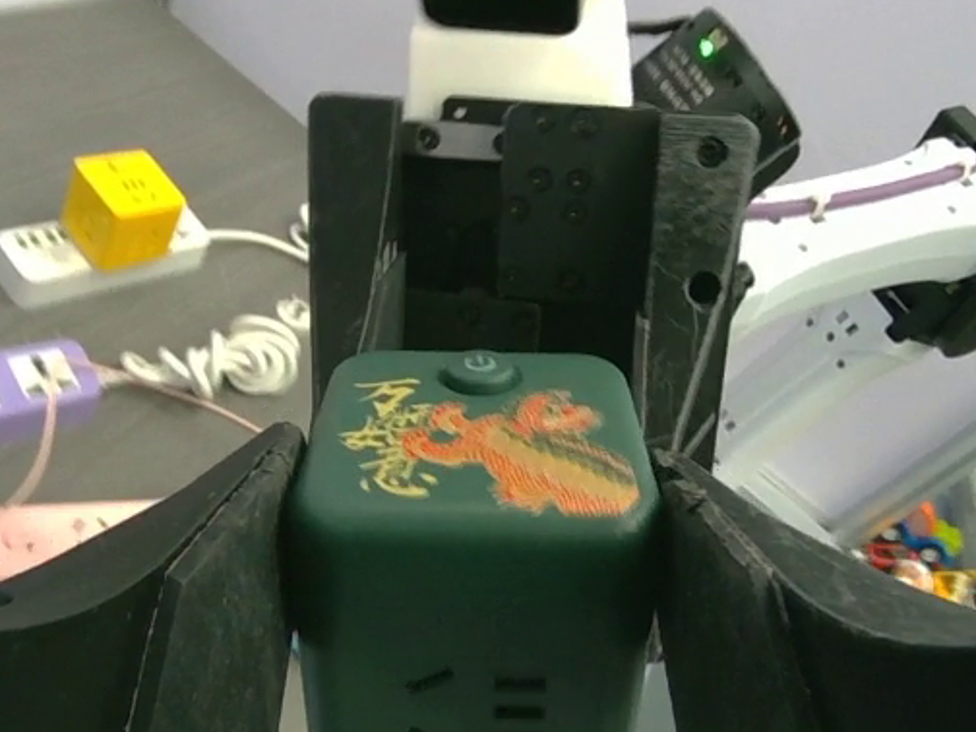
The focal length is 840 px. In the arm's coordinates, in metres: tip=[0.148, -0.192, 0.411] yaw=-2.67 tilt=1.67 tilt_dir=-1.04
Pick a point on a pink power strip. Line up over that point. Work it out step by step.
Pink power strip: pixel (0, 541)
Going straight down, the gripper lands at: (482, 451)
Error right in the image ~ -0.102 m
Error up in the image ~ 0.168 m, ignoring height (the point only appears below the landing spot because of the viewpoint)
Image right, in the arm's axes = (cos(yaw), sin(yaw)) = (cos(-2.67), sin(-2.67)) = (-0.891, -0.454)
Image up, in the arm's axes = (-sin(yaw), cos(yaw)) = (0.454, -0.891)
Move = error right * image right + error up * image up = -0.102 * (-0.891, -0.454) + 0.168 * (0.454, -0.891) = (0.167, -0.103) m
Target = tip + move = (0.148, -0.192) + (0.167, -0.103) = (0.315, -0.295) m
Distance to move = sqrt(0.167**2 + (-0.103)**2) = 0.196 m
Lined up already (within 0.02 m)? 0.196 >= 0.02, so no
